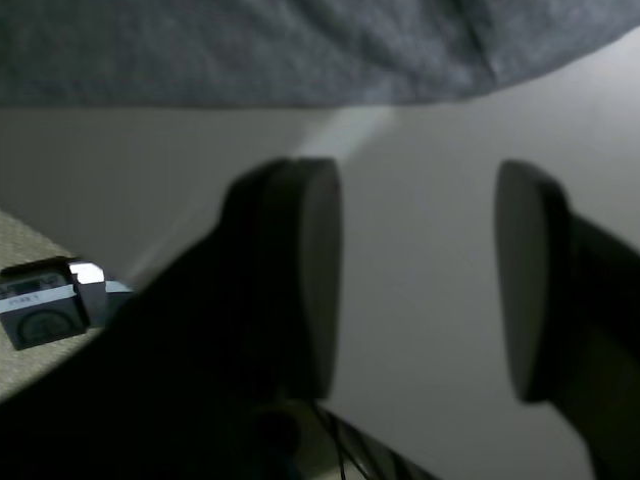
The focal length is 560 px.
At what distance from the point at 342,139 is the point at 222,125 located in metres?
0.041

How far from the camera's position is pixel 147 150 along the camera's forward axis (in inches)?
7.16

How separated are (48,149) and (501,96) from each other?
15.5 cm

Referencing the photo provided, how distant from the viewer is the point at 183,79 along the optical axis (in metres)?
0.177

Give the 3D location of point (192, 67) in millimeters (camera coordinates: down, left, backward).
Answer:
(-51, 37, -177)

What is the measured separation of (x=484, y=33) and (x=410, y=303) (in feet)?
0.359

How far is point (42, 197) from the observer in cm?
17.7

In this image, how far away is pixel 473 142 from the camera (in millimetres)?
215

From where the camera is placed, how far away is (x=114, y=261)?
0.189 metres

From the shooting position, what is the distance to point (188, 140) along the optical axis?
0.184 m

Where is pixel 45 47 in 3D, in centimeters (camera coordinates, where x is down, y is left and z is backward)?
(-5.2, 7.2, -16.5)

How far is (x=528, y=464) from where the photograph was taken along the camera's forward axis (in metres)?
0.280

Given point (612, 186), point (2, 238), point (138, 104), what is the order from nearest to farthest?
point (138, 104) < point (612, 186) < point (2, 238)

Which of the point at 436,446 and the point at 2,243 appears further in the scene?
the point at 2,243

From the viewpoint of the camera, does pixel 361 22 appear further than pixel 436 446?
No

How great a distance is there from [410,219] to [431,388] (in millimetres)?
82

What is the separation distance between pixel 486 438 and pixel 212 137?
0.629ft

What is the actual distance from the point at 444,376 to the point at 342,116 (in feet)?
0.414

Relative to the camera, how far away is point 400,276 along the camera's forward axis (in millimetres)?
225

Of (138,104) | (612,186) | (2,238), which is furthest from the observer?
(2,238)

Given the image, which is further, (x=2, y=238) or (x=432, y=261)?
(x=2, y=238)

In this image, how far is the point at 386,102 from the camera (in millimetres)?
198

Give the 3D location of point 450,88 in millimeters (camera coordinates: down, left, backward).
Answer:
(-56, -49, -203)
